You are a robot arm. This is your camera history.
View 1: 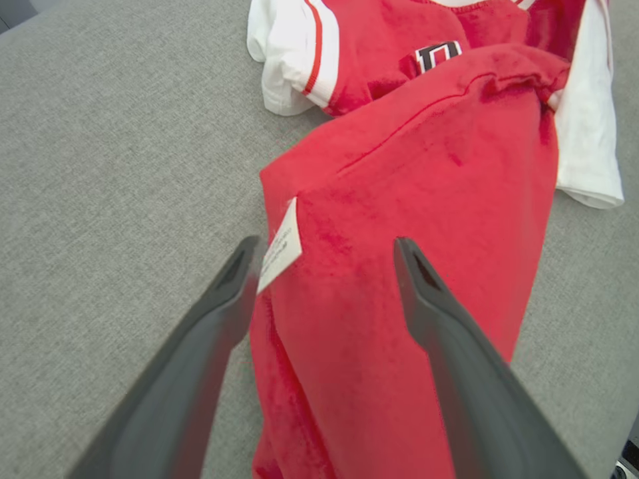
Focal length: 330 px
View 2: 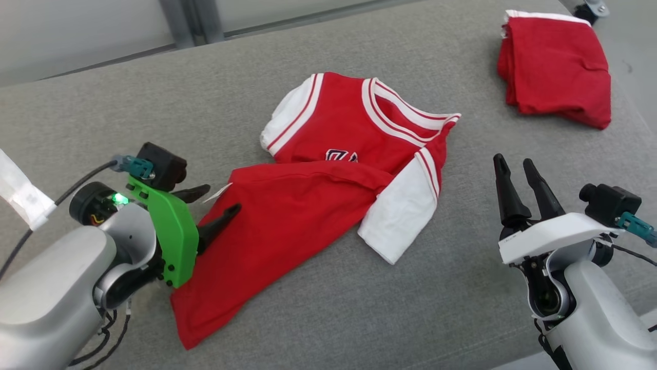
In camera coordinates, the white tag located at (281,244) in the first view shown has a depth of 11.8 cm.
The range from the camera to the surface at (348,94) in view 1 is 16.2 cm.
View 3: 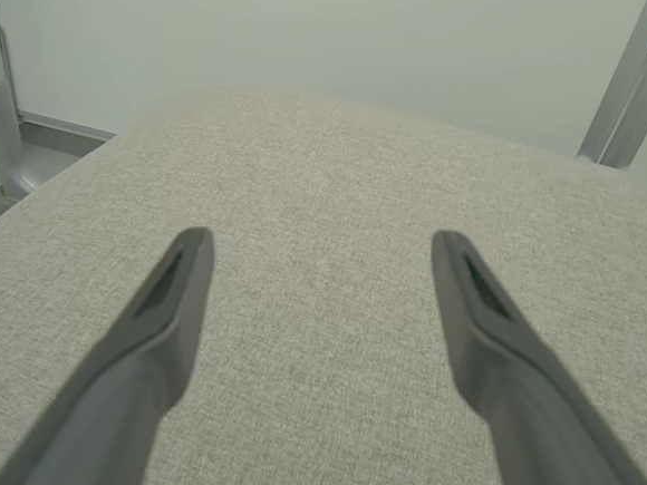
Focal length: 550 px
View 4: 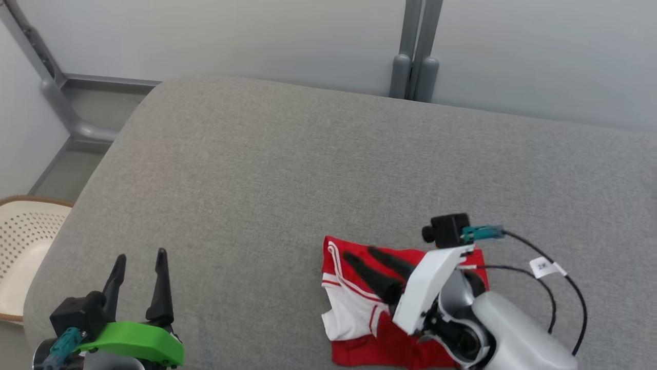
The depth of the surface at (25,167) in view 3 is 79.3 cm.
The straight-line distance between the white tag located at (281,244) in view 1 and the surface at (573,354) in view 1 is 18.9 cm.
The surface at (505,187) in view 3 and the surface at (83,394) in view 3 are 38.4 cm apart.
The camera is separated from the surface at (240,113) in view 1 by 19.1 cm.
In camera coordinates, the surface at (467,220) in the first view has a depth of 14.7 cm.
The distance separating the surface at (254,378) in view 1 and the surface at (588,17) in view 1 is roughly 28.0 cm.
